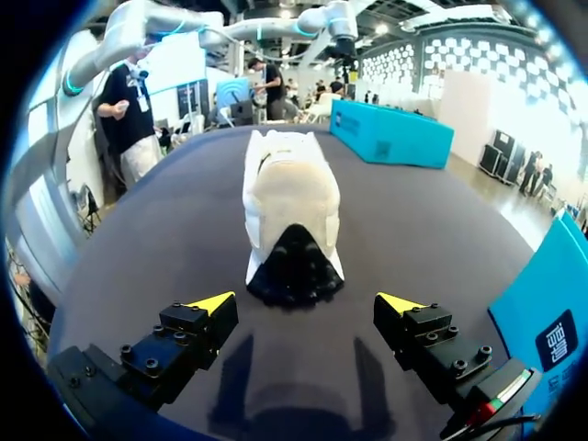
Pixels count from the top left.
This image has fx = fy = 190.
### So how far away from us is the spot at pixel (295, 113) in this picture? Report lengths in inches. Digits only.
106.2

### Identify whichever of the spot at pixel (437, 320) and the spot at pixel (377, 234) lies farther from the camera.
spot at pixel (377, 234)

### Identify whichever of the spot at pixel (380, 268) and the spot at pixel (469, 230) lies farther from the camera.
spot at pixel (469, 230)

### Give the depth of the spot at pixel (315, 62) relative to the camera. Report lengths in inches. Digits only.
190.5

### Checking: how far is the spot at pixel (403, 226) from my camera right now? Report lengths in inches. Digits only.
10.2

